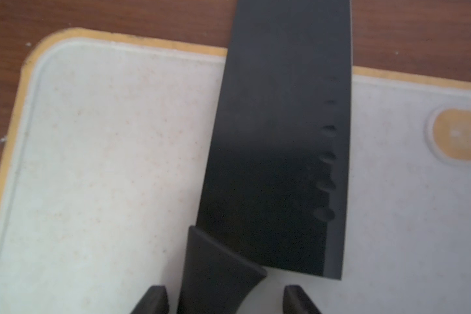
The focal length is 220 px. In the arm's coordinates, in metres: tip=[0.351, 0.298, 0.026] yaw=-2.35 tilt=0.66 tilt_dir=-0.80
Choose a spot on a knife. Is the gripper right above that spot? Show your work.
Knife: at (278, 145)
Going straight down, the gripper lands at: (216, 290)
Offset right in the image ~ 0.027 m
Offset up in the image ~ 0.059 m
Image right, in the arm's axes = (cos(yaw), sin(yaw)) = (cos(-2.35), sin(-2.35)) = (-0.703, -0.711)
Image up, in the arm's axes = (-sin(yaw), cos(yaw)) = (0.711, -0.703)
Move = offset right * image right + offset up * image up = 0.027 * (-0.703, -0.711) + 0.059 * (0.711, -0.703) = (0.023, -0.061) m
Target = tip + move = (0.351, 0.298) + (0.023, -0.061) = (0.374, 0.237) m
Length of the move = sqrt(0.023**2 + (-0.061)**2) = 0.065 m
Lined up (within 0.02 m)? 0.065 >= 0.02, so no
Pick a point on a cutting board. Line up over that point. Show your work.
Cutting board: at (99, 173)
Going straight down, the gripper lands at: (216, 290)
Offset right in the image ~ -0.056 m
Offset up in the image ~ 0.048 m
Image right, in the arm's axes = (cos(yaw), sin(yaw)) = (cos(-2.35), sin(-2.35)) = (-0.703, -0.711)
Image up, in the arm's axes = (-sin(yaw), cos(yaw)) = (0.711, -0.703)
Move = offset right * image right + offset up * image up = -0.056 * (-0.703, -0.711) + 0.048 * (0.711, -0.703) = (0.073, 0.006) m
Target = tip + move = (0.351, 0.298) + (0.073, 0.006) = (0.424, 0.304) m
Length of the move = sqrt(0.073**2 + 0.006**2) = 0.073 m
Lined up to begin with (within 0.02 m)? 0.073 >= 0.02, so no
